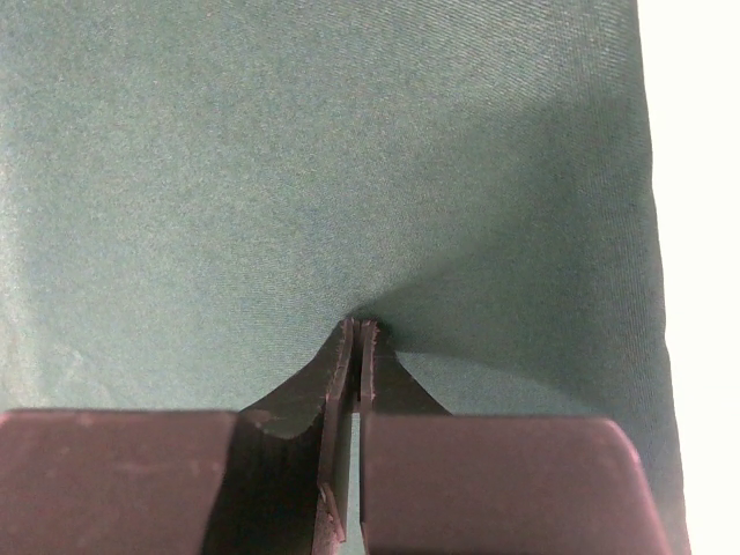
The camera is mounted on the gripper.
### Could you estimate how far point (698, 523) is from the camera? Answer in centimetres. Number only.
14.1

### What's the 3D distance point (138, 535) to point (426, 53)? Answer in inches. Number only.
4.3

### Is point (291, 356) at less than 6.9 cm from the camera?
Nope.

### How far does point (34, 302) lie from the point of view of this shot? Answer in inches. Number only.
7.6

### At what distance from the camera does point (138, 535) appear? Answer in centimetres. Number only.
2.9

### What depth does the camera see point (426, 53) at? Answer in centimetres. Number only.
10.8

